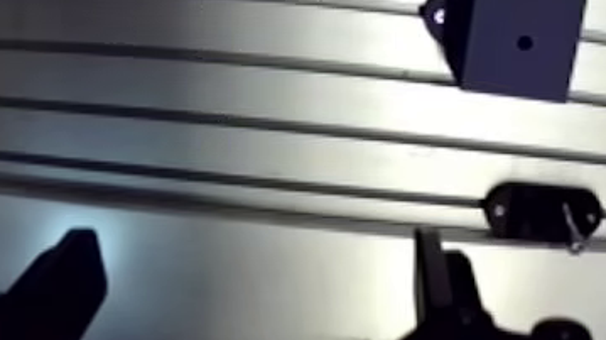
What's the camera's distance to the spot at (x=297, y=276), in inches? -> approximately 21.4 in
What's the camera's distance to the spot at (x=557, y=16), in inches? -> approximately 15.1 in
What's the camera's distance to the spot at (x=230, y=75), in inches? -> approximately 19.2 in
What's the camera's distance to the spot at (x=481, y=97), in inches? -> approximately 18.9 in
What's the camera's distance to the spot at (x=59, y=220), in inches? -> approximately 20.9 in
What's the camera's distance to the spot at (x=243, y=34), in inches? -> approximately 18.7 in
